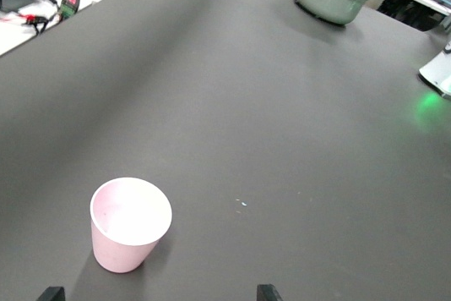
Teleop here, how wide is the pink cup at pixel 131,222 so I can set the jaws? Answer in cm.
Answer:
7.1 cm
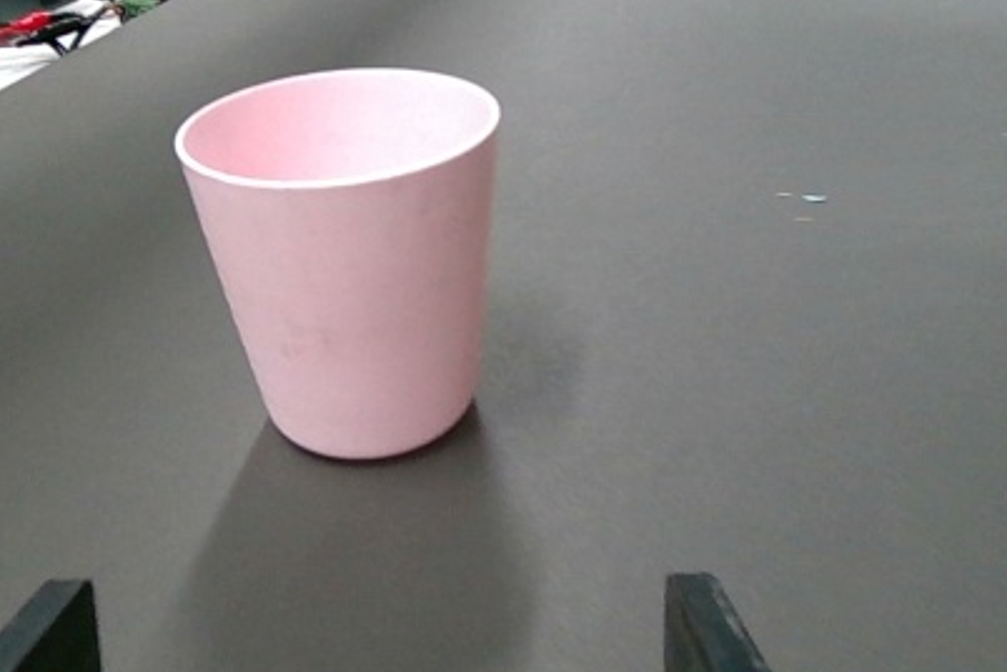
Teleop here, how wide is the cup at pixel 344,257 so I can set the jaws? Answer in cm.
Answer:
6.5 cm
